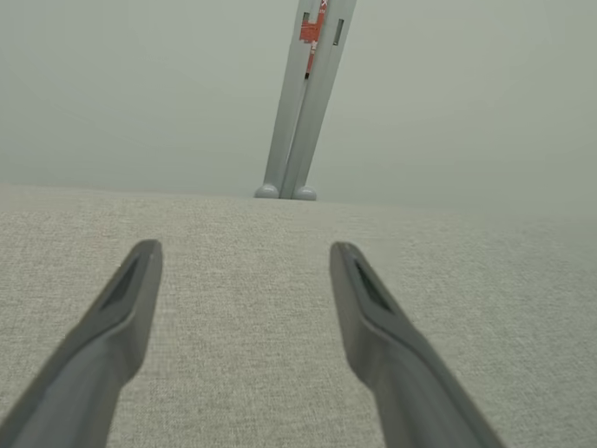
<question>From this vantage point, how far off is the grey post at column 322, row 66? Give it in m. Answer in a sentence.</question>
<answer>The grey post at column 322, row 66 is at a depth of 0.630 metres.</answer>
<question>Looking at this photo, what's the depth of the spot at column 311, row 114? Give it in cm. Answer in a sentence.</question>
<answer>Along the camera's viewing axis, the spot at column 311, row 114 is 66.3 centimetres out.</answer>
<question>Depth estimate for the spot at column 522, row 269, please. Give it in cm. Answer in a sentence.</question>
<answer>The spot at column 522, row 269 appears at a camera distance of 36.4 centimetres.</answer>
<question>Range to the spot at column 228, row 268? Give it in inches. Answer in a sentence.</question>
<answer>Measured from the camera, the spot at column 228, row 268 is 10.7 inches away.</answer>
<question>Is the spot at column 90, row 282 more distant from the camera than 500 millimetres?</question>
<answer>No.</answer>
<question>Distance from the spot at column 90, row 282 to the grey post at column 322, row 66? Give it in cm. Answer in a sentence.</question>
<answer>The Euclidean distance from the grey post at column 322, row 66 to the spot at column 90, row 282 measures 50.2 centimetres.</answer>
